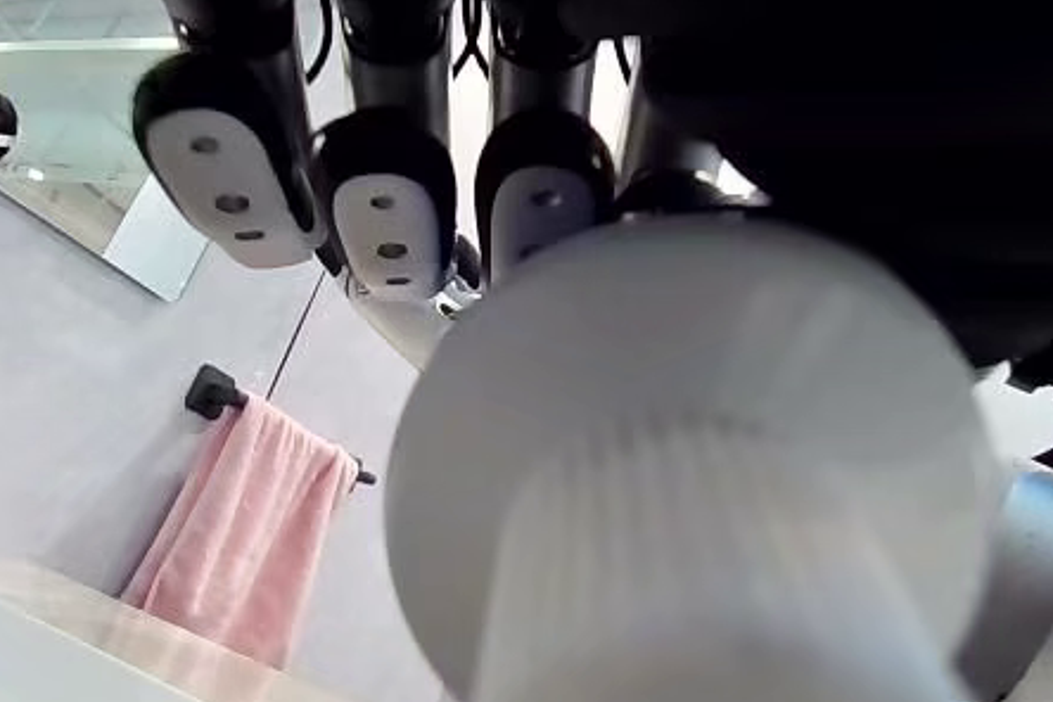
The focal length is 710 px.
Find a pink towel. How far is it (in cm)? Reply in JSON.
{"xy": [226, 572], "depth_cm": 81.6}
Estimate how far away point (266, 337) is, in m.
0.91
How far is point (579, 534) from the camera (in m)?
0.06
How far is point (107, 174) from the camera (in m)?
0.69
